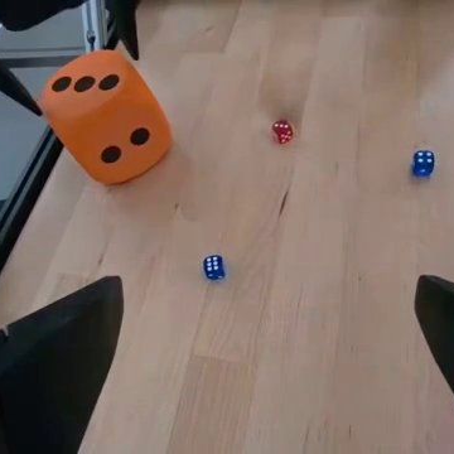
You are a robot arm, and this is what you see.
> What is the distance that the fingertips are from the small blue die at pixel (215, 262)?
The small blue die at pixel (215, 262) is 7.3 inches away.
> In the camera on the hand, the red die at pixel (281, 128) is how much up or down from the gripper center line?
Approximately 0.4 inches up.
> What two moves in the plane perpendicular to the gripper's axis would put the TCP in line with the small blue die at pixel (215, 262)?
The sideways and vertical offset from the gripper's axis to the small blue die at pixel (215, 262) is 1.0 inches left and 2.9 inches down.
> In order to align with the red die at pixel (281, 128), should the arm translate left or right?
Right, judging by the image.
